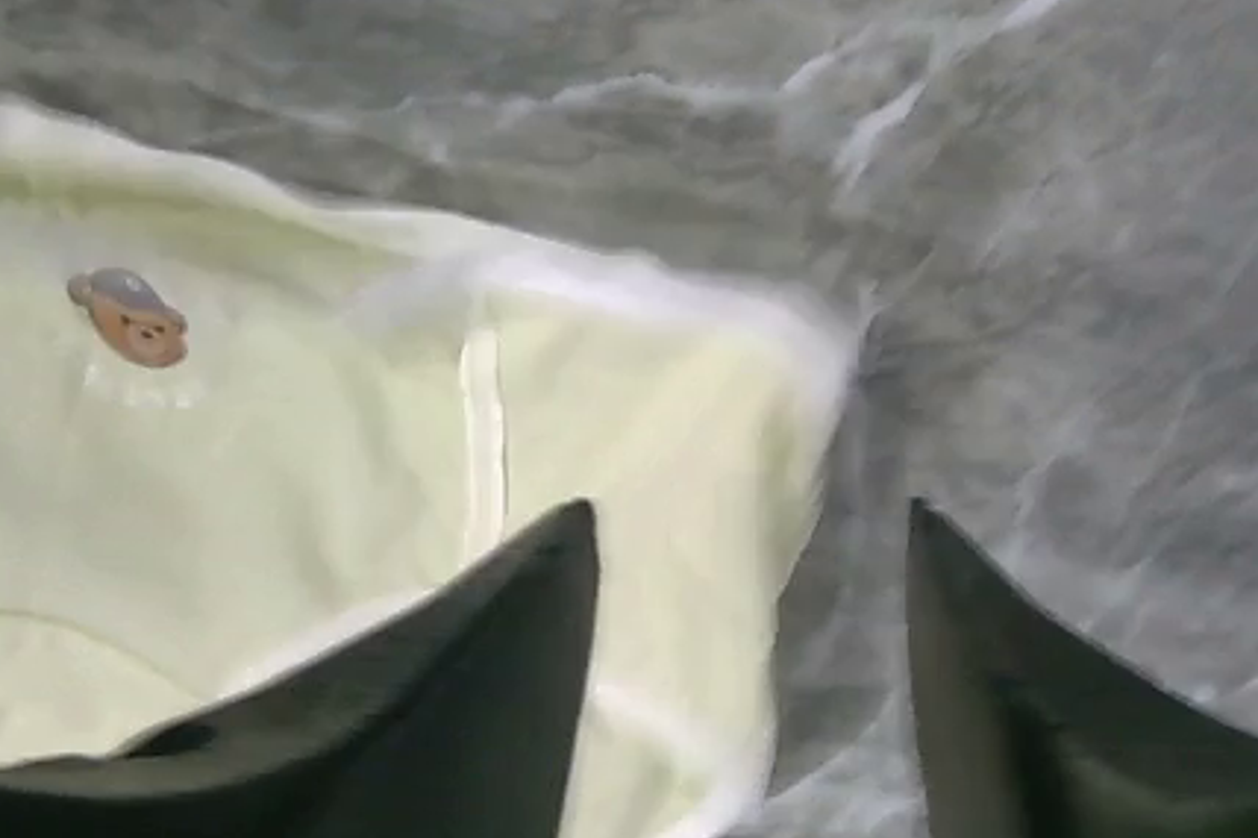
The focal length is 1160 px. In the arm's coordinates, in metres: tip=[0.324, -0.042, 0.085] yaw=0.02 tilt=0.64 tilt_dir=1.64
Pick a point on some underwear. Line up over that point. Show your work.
Underwear: pixel (171, 419)
Spot straight below the gripper: (779, 393)
Error right in the picture: about -0.122 m
Error up in the picture: about -0.007 m
Picture right, in the arm's axes = (cos(yaw), sin(yaw)) = (cos(0.02), sin(0.02)) = (1.000, 0.020)
Picture up, in the arm's axes = (-sin(yaw), cos(yaw)) = (-0.020, 1.000)
Move = error right * picture right + error up * picture up = -0.122 * (1.000, 0.020) + (-0.007) * (-0.020, 1.000) = (-0.122, -0.009) m
New position = tip + move = (0.324, -0.042) + (-0.122, -0.009) = (0.202, -0.051) m
Length of the move = sqrt((-0.122)^2 + (-0.009)^2) = 0.122 m
Lined up before the move (within 0.02 m)? 0.122 >= 0.02, so no
